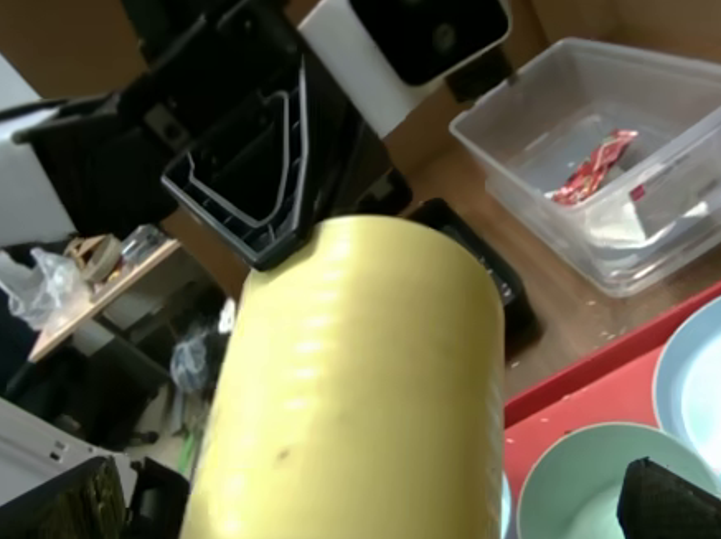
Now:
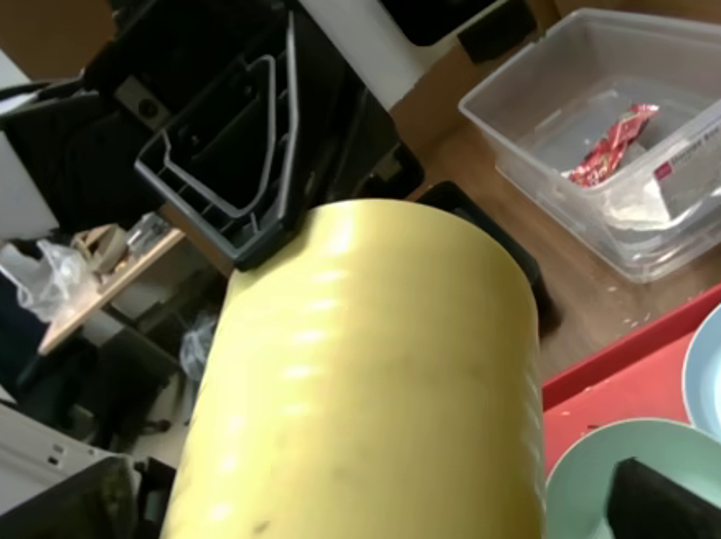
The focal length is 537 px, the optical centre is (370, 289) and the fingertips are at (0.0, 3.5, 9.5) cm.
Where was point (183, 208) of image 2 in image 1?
[207, 218]
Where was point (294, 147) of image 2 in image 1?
[305, 170]
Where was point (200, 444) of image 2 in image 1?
[228, 401]
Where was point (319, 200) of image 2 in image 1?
[324, 215]
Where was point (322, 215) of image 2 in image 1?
[327, 227]
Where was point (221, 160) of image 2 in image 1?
[240, 179]
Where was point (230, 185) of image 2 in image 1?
[248, 200]
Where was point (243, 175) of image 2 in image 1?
[260, 192]
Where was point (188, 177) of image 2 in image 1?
[211, 192]
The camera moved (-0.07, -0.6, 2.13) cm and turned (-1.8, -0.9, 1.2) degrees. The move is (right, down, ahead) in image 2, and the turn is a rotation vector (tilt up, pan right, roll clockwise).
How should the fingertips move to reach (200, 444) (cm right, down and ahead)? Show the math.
In image 1: (228, 401)
Lens distortion: small
Without the rotation = (228, 401) rotated by (1.8, 0.9, -1.2) degrees = (240, 386)
Shift in y = 386 - 444 = -58 px
Pixels from centre = 386 - 289 = 97 px
Depth = (focal length * move down - pixels from centre * move ahead) / shift = (537 * (-0.6) - 97 * 2.13) / (-58) = (-322.2 - 206.61) / (-58) = -528.81 / (-58) = 9.1 cm
Right of the camera = (x - centre x) * depth / focal length = (200 - 370) * 9.1 / 537 = -2.9 cm
Down from the camera = (y - centre y) * depth / focal length = (444 - 289) * 9.1 / 537 = 2.6 cm
From the fingertips = (right, down, depth) - fingertips = (-2.9, 2.6, 9.1) - (0.0, 3.5, 9.5) = (-2.9, -0.9, -0.4) cm
Would the fingertips close on that exact spot? maybe
